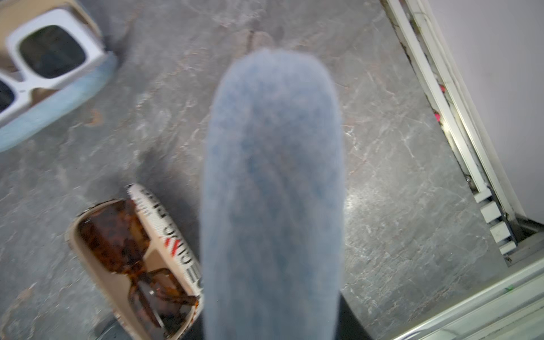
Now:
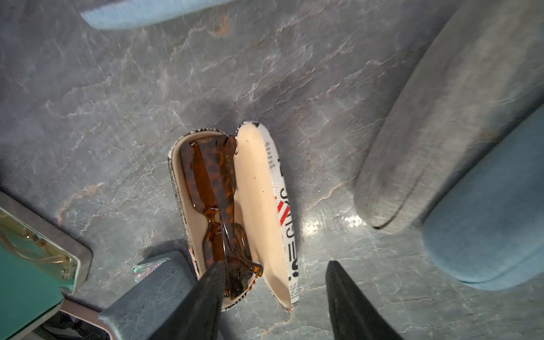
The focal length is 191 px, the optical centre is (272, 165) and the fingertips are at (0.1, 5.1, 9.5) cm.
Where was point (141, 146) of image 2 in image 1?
[60, 235]
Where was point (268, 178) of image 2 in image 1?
[150, 224]
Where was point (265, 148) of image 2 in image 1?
[141, 202]
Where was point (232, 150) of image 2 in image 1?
[132, 210]
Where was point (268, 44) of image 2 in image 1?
[134, 118]
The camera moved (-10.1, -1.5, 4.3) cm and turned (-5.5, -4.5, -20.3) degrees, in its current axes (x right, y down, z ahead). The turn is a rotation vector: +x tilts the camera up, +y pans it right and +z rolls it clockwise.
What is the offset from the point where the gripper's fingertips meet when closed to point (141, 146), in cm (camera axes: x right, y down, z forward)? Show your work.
Match in image 1: (60, 235)
Lens distortion: small
With the camera's turn undone = (60, 235) rotated by (5.5, 4.5, 20.3) degrees = (86, 143)
Parallax in x = 86 - 141 = -55 px
Pixels from centre = 86 - 272 = -186 px
Depth = (focal length * move right - pixels from centre * move ahead) / parallax = (191 * (-10.1) - (-186) * 4.3) / (-55) = (-1929.1 - (-799.8)) / (-55) = -1129.3 / (-55) = 20.5 cm
Right of the camera = (x - centre x) * depth / focal length = (141 - 272) * 20.5 / 191 = -14.1 cm
Down from the camera = (y - centre y) * depth / focal length = (146 - 165) * 20.5 / 191 = -2.0 cm
From the fingertips = (right, down, depth) - fingertips = (-14.1, -2.0, 20.5) - (0.1, 5.1, 9.5) = (-14.2, -7.1, 11.0) cm
Would the fingertips close on that exact spot? no
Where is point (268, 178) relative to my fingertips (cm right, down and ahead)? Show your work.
Match in image 1: (150, 224)
Lens distortion: small
With the camera's turn undone = (150, 224) rotated by (5.5, 4.5, 20.3) degrees = (163, 162)
Parallax in x = 163 - 268 = -105 px
Pixels from centre = 163 - 272 = -109 px
Depth = (focal length * move right - pixels from centre * move ahead) / parallax = (191 * (-10.1) - (-109) * 4.3) / (-105) = (-1929.1 - (-468.7)) / (-105) = -1460.4 / (-105) = 13.9 cm
Right of the camera = (x - centre x) * depth / focal length = (268 - 272) * 13.9 / 191 = -0.3 cm
Down from the camera = (y - centre y) * depth / focal length = (178 - 165) * 13.9 / 191 = 0.9 cm
From the fingertips = (right, down, depth) - fingertips = (-0.3, 0.9, 13.9) - (0.1, 5.1, 9.5) = (-0.4, -4.2, 4.4) cm
Would the fingertips close on that exact spot? no
